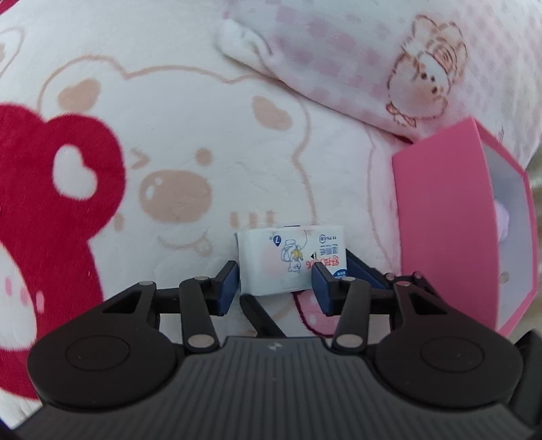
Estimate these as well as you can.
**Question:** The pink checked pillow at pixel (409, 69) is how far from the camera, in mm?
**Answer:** About 187 millimetres from the camera.

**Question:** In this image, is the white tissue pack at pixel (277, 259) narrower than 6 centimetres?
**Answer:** yes

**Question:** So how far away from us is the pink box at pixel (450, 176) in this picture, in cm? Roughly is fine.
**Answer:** 18 centimetres or so.

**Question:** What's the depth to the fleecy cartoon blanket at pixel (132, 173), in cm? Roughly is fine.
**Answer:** Somewhere near 14 centimetres.

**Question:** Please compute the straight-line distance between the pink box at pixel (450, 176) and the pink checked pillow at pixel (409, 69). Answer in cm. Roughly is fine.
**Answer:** They're about 11 centimetres apart.

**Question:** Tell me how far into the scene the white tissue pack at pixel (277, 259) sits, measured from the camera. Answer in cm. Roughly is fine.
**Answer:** I'd estimate 15 centimetres.

